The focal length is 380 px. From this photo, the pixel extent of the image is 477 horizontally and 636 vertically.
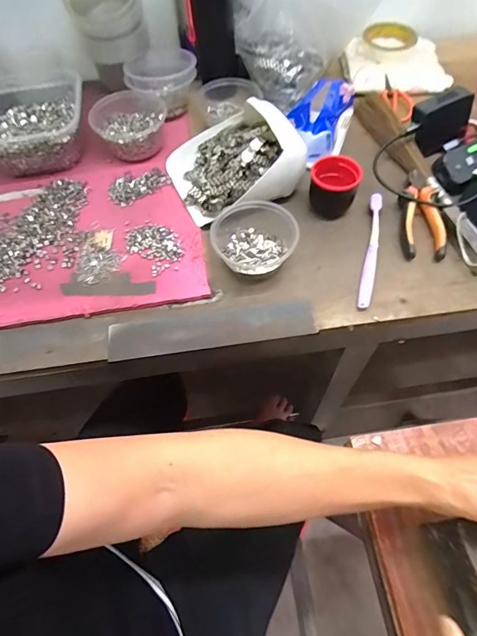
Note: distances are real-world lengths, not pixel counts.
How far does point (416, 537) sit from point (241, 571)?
0.688ft

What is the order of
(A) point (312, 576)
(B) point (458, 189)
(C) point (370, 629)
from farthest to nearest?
(A) point (312, 576) → (C) point (370, 629) → (B) point (458, 189)

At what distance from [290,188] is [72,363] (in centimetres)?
36.7

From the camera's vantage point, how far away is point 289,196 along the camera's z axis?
0.560m

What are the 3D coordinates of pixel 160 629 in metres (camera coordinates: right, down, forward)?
(-0.082, 0.327, 0.404)

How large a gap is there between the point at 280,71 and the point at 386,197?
273 mm

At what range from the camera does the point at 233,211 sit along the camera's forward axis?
19.69 inches

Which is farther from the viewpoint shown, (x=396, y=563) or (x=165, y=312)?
(x=165, y=312)

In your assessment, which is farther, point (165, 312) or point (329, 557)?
point (329, 557)

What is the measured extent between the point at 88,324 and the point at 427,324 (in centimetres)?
42.3

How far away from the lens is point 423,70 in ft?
2.213

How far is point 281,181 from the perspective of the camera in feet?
1.694

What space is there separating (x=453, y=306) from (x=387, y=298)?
0.255 ft

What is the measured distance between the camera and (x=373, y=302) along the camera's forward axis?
0.473 meters

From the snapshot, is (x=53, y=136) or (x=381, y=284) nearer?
(x=381, y=284)

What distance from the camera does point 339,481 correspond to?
301 millimetres

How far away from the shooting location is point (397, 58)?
68.5 cm

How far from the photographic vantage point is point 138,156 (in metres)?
0.585

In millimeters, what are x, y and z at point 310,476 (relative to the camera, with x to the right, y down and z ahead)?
(57, 125, 303)

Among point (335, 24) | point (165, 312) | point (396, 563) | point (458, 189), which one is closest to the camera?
point (396, 563)

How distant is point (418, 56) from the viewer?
2.241 ft

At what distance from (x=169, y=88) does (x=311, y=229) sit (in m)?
0.332

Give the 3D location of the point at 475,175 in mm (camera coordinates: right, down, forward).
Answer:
(326, -196, 529)
